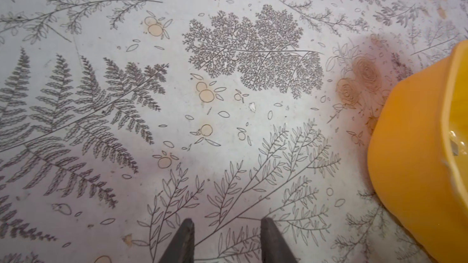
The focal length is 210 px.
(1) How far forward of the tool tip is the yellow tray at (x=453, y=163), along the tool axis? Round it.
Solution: Only counting the approach direction, the yellow tray is forward of the fingertip plane by 3 cm.
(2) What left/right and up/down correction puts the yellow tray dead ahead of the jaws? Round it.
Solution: Aiming the tool tip at the yellow tray without moving forward requires 13 cm right and 1 cm up.
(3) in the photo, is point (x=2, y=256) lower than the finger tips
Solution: Yes.
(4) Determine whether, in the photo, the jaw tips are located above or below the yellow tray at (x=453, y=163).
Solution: The jaw tips appear below the yellow tray at (x=453, y=163) in the photo.
